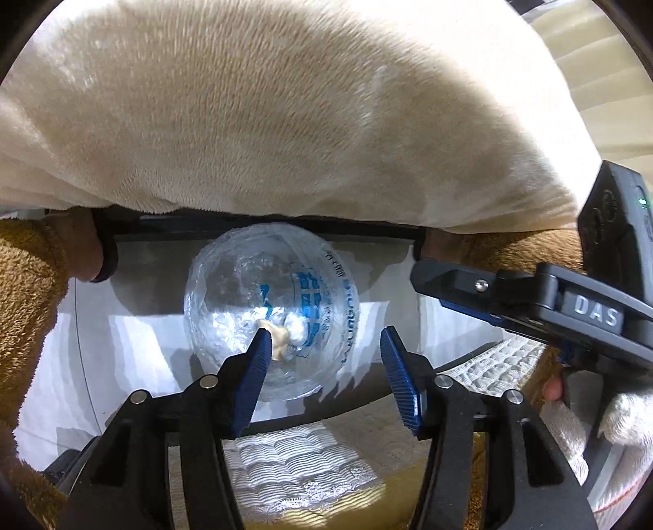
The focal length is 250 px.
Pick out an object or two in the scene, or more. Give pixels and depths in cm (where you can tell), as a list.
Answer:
- cream plush pillow (265, 114): 7.3 cm
- clear plastic bag (272, 310)
- bed (302, 465): 25.4 cm
- pale grey floor (135, 338): 34.9 cm
- white crumpled wad (296, 326): 44.8 cm

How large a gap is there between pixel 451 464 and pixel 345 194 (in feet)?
0.467

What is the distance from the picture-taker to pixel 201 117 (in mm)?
66

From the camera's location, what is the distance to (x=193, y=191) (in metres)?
0.118

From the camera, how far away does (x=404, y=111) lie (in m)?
0.078

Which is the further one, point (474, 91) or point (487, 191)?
point (487, 191)

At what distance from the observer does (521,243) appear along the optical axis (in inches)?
10.13

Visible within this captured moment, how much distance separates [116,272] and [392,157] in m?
0.478

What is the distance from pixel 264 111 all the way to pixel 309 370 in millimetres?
361

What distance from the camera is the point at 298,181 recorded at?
124 mm

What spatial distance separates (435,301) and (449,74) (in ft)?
2.107

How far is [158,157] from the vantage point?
0.081 m

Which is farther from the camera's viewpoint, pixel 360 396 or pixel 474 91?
pixel 360 396

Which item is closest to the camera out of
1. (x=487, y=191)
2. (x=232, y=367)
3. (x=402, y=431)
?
(x=232, y=367)

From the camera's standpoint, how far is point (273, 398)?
0.996ft

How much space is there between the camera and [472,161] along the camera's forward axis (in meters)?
0.111

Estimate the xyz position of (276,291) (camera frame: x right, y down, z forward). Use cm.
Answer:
(-9.3, 3.4, 44.4)

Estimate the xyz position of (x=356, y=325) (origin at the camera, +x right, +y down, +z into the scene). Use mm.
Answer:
(42, 78, 363)
